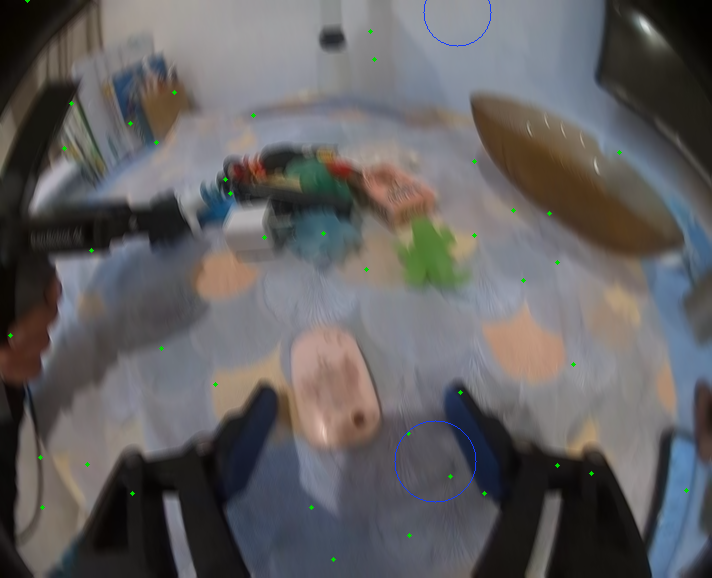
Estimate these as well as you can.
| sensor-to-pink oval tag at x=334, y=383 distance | 11.2 centimeters |
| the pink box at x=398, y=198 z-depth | 17.1 centimeters |
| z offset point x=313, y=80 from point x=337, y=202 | 17.0 centimeters |
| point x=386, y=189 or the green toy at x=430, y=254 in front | The green toy at x=430, y=254 |
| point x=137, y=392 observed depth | 11.5 centimeters |
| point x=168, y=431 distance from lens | 10.6 centimeters |
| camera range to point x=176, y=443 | 10.3 centimeters |
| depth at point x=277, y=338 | 13.6 centimeters |
